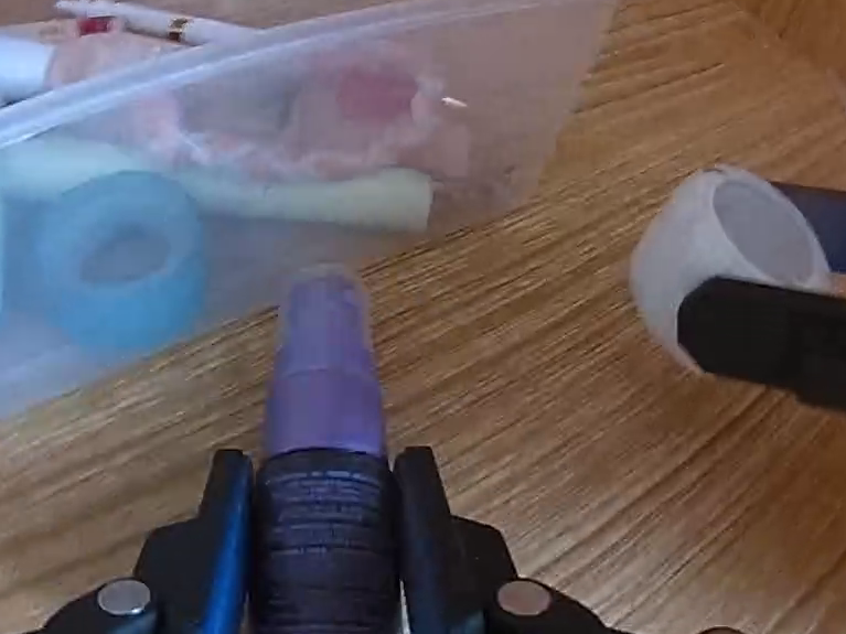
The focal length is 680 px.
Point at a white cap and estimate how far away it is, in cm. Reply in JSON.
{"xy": [727, 221], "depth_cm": 11.8}
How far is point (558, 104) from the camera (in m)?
0.147
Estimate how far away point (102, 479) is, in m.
0.131
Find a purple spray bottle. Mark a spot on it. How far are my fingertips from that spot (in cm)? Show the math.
Where the fingertips would meet: pixel (324, 476), depth ≈ 13.1 cm
Purple spray bottle: pixel (323, 614), depth ≈ 9.4 cm
Ahead = object depth - fingertip depth = 9.4 - 13.1 = -3.7 cm
Right of the fingertips ≈ 0.0 cm
Down from the fingertips ≈ 1.2 cm
Distance = √(ahead² + right² + down²) = √((-3.7)² + 0.0² + 1.2²) = 3.9 cm
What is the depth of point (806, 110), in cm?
22.9
